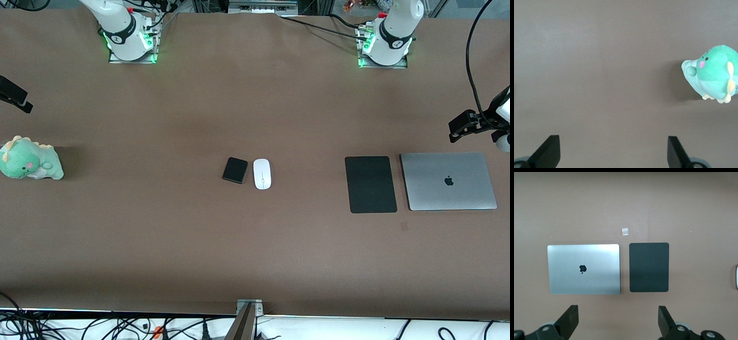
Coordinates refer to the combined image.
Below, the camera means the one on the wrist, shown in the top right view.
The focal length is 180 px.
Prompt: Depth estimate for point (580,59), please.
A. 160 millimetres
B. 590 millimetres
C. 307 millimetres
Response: B. 590 millimetres

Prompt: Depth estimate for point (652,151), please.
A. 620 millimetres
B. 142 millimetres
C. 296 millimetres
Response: A. 620 millimetres

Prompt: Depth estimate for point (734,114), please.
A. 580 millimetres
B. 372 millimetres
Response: A. 580 millimetres

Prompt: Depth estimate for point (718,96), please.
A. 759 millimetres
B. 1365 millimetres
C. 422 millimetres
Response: C. 422 millimetres

